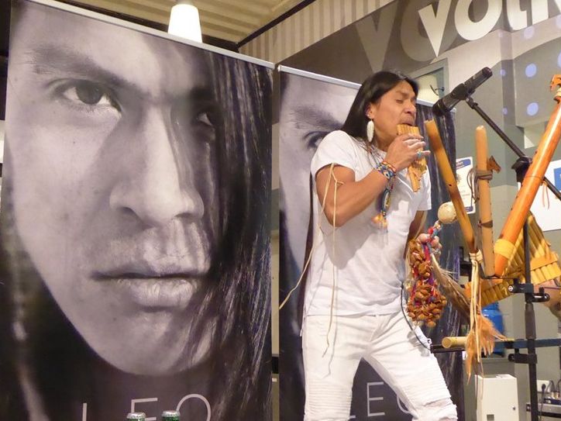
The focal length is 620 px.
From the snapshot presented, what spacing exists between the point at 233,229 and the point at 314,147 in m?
0.58

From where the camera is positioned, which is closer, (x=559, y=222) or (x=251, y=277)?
(x=251, y=277)

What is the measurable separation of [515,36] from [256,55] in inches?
123

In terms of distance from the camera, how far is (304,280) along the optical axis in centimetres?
268

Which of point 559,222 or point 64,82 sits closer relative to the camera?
point 64,82

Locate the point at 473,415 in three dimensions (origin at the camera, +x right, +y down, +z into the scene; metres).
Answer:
(1.12, 1.18, 3.58)

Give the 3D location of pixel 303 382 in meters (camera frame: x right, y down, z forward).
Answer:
(0.10, 0.72, 2.60)

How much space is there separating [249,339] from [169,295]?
0.40 metres

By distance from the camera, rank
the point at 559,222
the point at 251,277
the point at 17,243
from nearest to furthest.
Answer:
the point at 17,243 → the point at 251,277 → the point at 559,222

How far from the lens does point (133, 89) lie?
2259 mm

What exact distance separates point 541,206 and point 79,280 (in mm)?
2740

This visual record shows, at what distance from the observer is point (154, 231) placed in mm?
2231

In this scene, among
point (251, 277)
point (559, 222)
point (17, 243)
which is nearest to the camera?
point (17, 243)

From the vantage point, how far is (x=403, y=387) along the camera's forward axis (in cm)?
206

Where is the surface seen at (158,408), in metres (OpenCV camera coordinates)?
(-0.42, 0.69, 2.16)

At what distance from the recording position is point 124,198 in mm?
2193

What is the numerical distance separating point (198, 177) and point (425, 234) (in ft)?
2.84

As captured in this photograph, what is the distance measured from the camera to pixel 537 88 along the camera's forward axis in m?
3.71

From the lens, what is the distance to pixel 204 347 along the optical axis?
7.54 feet

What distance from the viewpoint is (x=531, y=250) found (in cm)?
217

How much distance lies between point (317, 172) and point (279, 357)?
2.93 feet

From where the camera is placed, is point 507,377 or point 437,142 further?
point 507,377

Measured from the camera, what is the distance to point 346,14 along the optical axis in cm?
529
